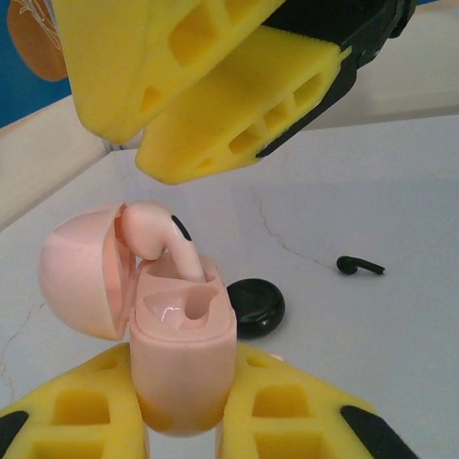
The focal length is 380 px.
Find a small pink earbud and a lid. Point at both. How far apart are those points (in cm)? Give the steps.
Small pink earbud: at (151, 229), depth ≈ 8.4 cm
Lid: at (87, 262), depth ≈ 7.9 cm
Offset in the image plane ≈ 1.5 cm
Depth offset = 8.4 - 7.9 = 0.5 cm
Straight-line distance = √(offset in the image plane² + depth offset²) = √(1.5² + 0.5²) = 1.6 cm
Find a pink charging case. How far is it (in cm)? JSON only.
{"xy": [183, 322], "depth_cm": 7.4}
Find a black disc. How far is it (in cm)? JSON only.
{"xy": [257, 301], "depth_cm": 26.1}
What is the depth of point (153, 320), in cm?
7.1
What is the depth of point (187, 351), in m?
0.065
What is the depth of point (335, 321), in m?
0.251
